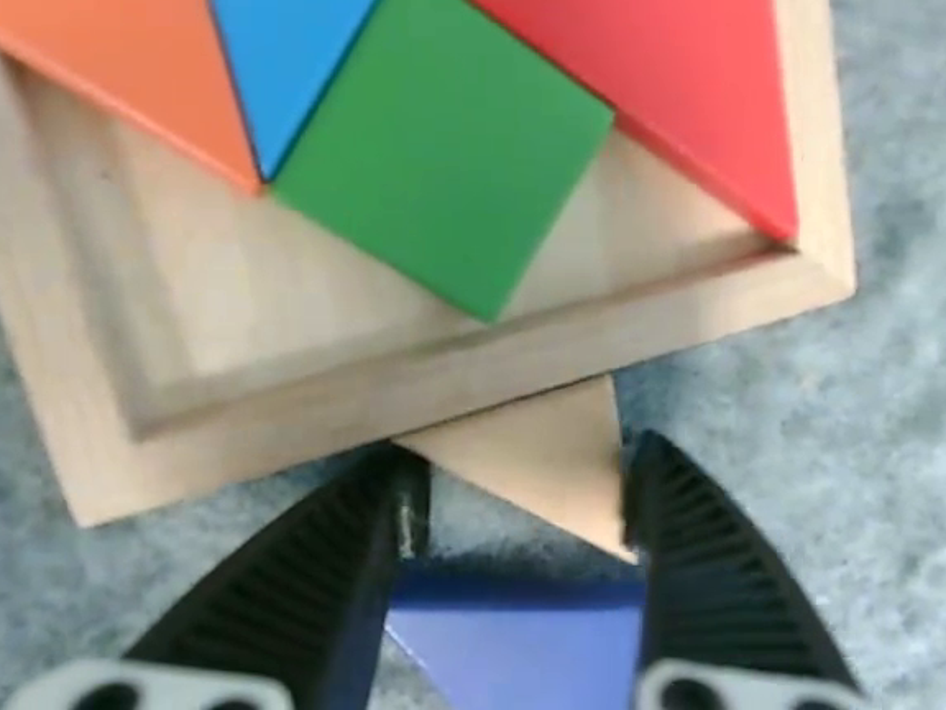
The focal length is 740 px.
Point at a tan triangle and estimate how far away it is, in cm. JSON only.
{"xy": [542, 456], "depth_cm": 11.5}
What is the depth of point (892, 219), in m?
0.130
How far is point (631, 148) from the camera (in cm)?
11.0
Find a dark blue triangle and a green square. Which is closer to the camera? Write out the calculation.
Dark blue triangle: pixel (518, 646), depth: about 12.1 cm
Green square: pixel (445, 168), depth: about 9.8 cm
Comparison: 9.8 < 12.1
Closer to the camera: green square
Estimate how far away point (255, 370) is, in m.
0.102
